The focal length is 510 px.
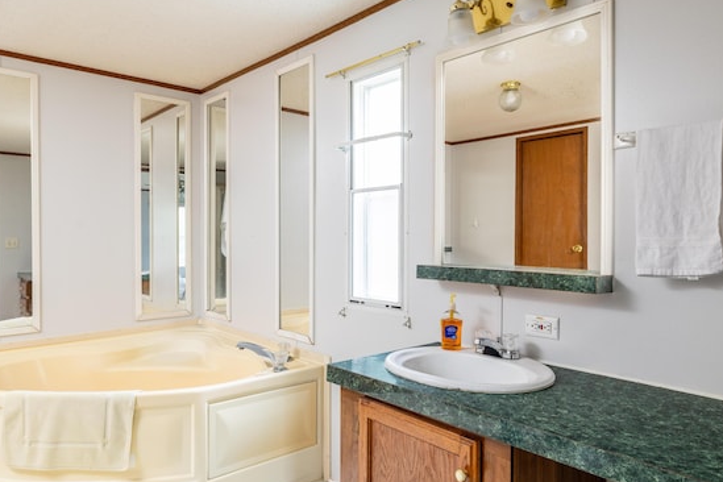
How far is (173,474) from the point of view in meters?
2.32

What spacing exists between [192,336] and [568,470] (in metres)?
2.69

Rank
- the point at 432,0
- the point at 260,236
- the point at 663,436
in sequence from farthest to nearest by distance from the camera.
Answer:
1. the point at 260,236
2. the point at 432,0
3. the point at 663,436

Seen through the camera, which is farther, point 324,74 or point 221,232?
point 221,232

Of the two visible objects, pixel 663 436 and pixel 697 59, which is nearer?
pixel 663 436

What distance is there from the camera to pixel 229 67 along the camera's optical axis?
3346 millimetres

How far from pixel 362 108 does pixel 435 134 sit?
0.57 m

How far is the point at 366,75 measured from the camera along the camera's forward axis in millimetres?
2489

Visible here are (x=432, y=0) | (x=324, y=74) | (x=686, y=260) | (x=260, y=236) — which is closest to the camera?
(x=686, y=260)

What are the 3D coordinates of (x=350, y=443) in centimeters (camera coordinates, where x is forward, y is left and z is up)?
(175, 4, -70)

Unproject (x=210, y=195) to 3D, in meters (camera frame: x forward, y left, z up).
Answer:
(3.72, 1.08, 0.32)

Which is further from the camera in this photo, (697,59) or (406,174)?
(406,174)

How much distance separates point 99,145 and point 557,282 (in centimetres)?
308

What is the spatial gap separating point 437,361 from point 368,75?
141 centimetres

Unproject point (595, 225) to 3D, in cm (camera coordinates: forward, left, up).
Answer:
(162, -76, 5)

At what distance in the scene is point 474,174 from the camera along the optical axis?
1985mm

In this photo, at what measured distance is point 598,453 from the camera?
1053 millimetres

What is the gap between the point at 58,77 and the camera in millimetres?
3296

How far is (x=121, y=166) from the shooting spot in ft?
11.6

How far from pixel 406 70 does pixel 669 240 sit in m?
1.33

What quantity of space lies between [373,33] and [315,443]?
2.12m

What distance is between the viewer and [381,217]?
2.43 meters

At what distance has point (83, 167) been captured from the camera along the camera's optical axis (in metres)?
3.38
